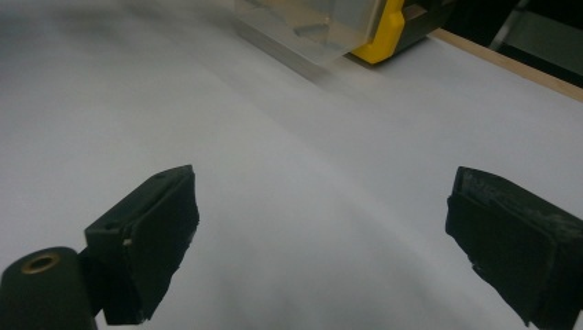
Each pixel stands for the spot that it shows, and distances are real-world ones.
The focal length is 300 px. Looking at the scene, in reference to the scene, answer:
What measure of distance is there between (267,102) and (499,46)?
1.593 meters

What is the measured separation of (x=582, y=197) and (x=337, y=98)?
0.196 m

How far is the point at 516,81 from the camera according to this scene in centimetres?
32.8

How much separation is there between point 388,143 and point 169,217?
0.191 m

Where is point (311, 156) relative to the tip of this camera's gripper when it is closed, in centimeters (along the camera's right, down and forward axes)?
(0.6, -1.3, 10.0)

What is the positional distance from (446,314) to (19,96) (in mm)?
310

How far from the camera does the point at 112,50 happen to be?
10.68 inches

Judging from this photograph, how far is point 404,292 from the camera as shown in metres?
0.154

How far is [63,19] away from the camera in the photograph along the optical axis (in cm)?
29.6

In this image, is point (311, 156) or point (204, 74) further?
point (204, 74)

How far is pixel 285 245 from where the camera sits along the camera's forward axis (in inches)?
6.45

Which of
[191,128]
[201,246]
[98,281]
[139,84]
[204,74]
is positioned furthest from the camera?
[204,74]

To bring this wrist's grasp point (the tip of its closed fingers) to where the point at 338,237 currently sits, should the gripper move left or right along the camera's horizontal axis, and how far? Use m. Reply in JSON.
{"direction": "right", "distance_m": 0.019}

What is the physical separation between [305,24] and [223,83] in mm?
84

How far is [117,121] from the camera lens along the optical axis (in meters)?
0.212

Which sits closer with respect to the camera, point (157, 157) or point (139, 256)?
point (139, 256)

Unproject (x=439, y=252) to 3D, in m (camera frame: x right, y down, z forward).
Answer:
(0.086, 0.051, 0.172)

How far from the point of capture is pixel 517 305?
66 mm

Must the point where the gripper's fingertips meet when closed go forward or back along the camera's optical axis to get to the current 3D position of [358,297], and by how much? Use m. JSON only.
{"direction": "forward", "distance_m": 0.037}

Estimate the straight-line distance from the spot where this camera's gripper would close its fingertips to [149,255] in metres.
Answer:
0.062

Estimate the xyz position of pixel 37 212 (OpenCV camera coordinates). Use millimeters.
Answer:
(-136, 26, 159)

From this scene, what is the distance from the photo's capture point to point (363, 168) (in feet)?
0.691

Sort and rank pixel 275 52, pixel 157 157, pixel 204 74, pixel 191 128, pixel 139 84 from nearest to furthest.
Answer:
pixel 157 157 → pixel 191 128 → pixel 139 84 → pixel 204 74 → pixel 275 52

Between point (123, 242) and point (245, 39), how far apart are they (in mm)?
296

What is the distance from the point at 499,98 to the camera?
11.79 inches

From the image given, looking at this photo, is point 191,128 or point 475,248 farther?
point 191,128

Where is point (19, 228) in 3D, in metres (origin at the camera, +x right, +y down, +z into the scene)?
(-0.139, 0.033, 0.152)
